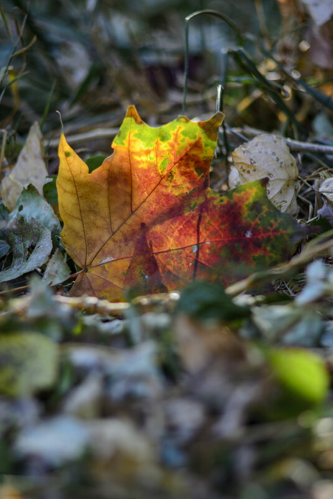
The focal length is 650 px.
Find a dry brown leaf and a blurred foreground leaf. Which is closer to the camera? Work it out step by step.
Dry brown leaf: at (269, 166), depth ≈ 34.5 cm
Blurred foreground leaf: at (300, 373), depth ≈ 22.0 cm
Comparison: 22.0 < 34.5
Closer to the camera: blurred foreground leaf
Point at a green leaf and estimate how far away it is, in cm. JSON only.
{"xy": [209, 302], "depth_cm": 25.1}
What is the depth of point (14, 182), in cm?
38.0
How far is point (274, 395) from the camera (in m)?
0.22
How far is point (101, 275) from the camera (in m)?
0.32
